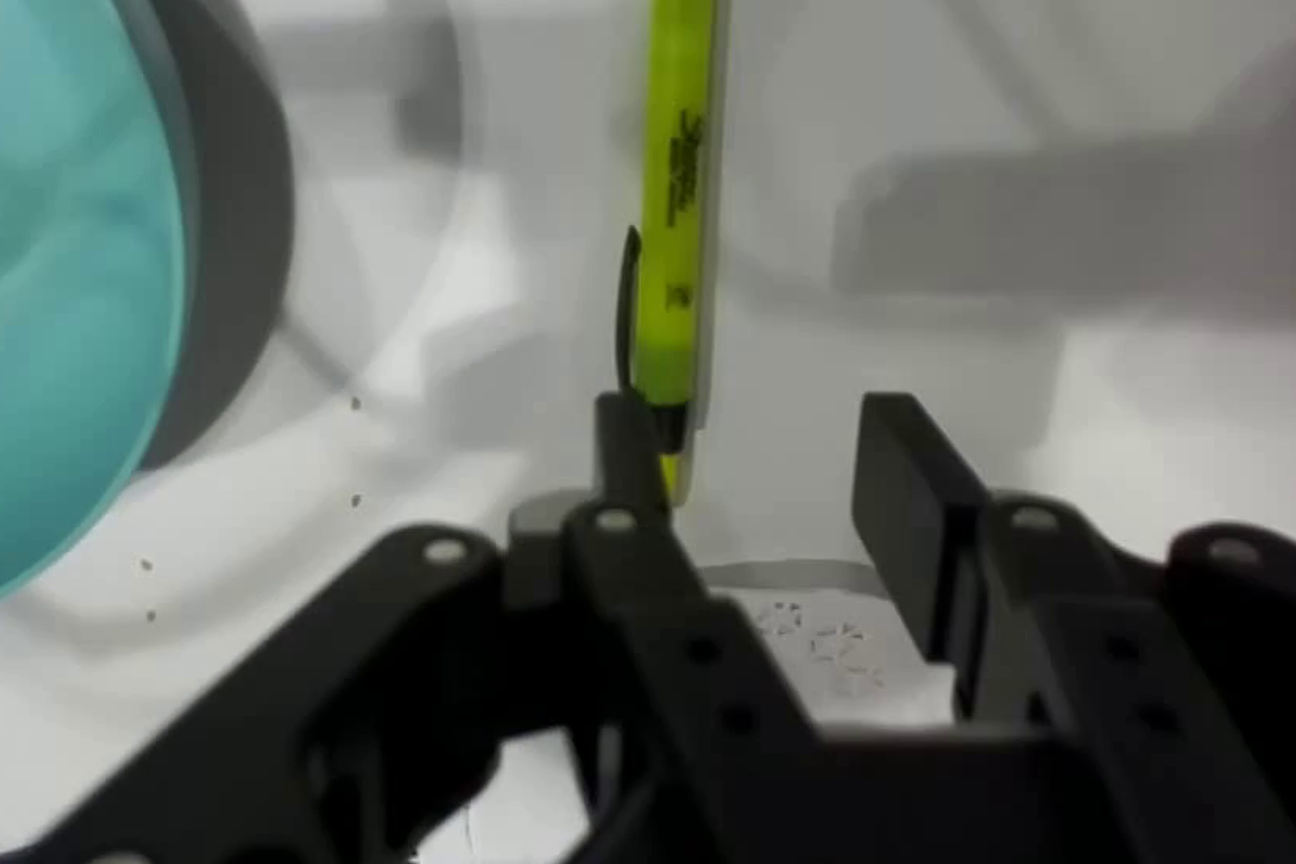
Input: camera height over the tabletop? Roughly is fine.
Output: 24 cm
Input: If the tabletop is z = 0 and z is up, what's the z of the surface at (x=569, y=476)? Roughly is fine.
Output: 0 cm
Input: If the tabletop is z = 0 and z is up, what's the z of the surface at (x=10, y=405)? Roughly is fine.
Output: 2 cm
